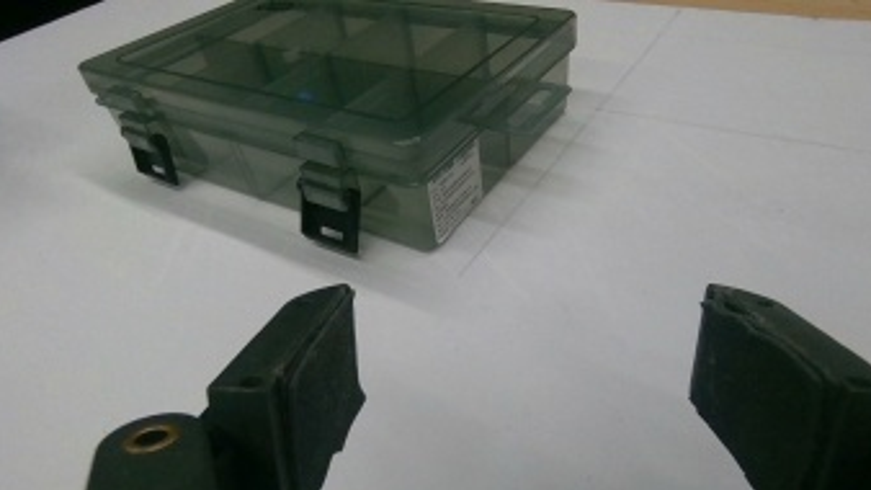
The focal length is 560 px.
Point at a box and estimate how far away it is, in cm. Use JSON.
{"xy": [359, 109], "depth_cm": 20.1}
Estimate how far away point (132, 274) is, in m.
0.227
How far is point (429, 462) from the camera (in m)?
0.155
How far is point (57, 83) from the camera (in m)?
0.383
